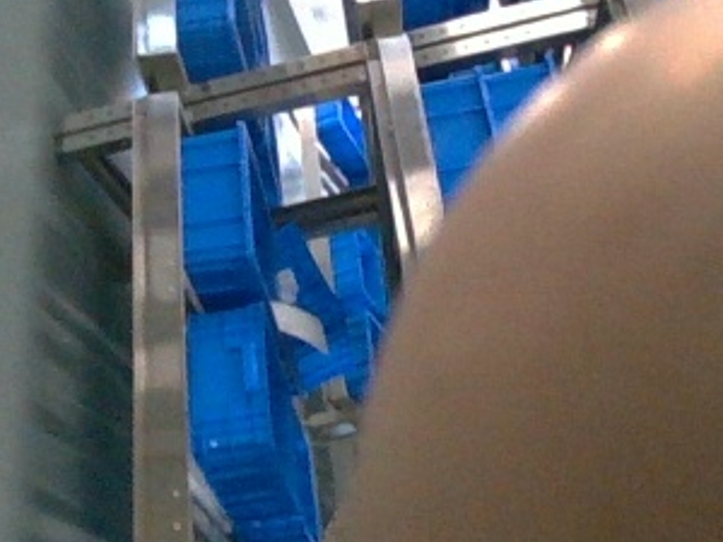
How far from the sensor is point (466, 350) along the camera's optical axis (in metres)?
0.066

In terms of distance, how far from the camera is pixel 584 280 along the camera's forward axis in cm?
6.0

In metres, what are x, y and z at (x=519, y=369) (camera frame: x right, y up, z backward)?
(0.010, -0.006, -0.062)

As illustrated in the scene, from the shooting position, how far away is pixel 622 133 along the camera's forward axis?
0.063 meters

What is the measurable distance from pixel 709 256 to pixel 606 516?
1.6cm

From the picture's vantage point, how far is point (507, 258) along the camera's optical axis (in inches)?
2.60

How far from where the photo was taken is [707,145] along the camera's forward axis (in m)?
0.059

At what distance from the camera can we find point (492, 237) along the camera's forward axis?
0.068 m

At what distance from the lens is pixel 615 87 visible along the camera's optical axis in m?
0.067

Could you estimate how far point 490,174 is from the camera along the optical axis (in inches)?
2.93

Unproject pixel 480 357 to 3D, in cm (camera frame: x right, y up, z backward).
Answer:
(0.8, -0.6, -6.4)

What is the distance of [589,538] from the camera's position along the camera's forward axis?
5.7cm

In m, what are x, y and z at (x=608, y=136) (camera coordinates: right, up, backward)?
(0.017, 0.009, -0.064)
